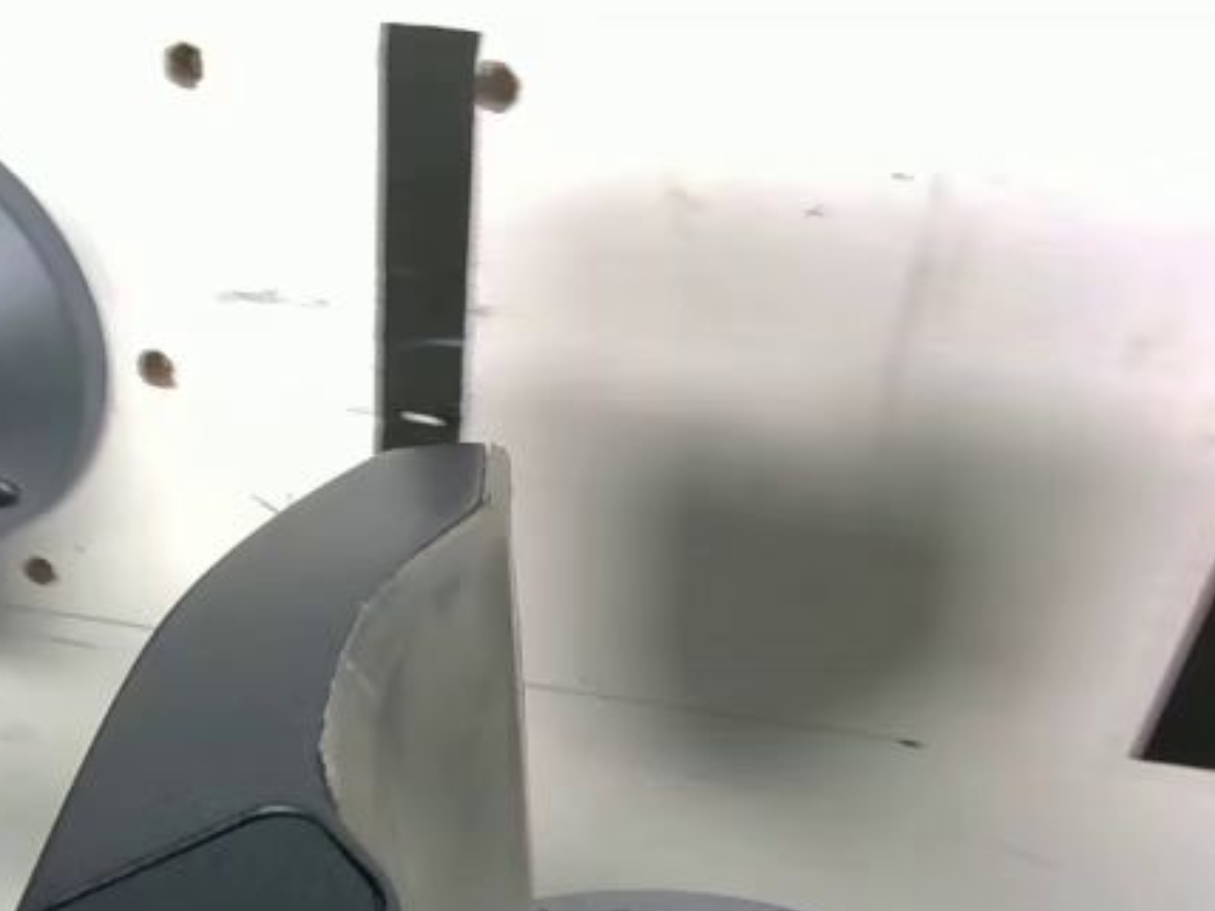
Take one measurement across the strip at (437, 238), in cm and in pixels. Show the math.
Physical size ~ 2.0 cm
Edge pixels: (379, 236), (472, 240)
Size in pixels = sqrt((472 - 379)**2 + (240 - 236)**2) = 93 px
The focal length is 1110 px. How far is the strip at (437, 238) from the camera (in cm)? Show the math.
Depth = focal length * physical size / size in pixels = 1110 * 2.0 / 93 = 23.9 cm
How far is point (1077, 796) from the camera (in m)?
0.277
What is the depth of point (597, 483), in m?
0.254
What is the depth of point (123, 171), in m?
0.235
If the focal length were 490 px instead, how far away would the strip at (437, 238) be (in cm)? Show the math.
Depth = focal length * physical size / size in pixels = 490 * 2.0 / 93 = 10.5 cm
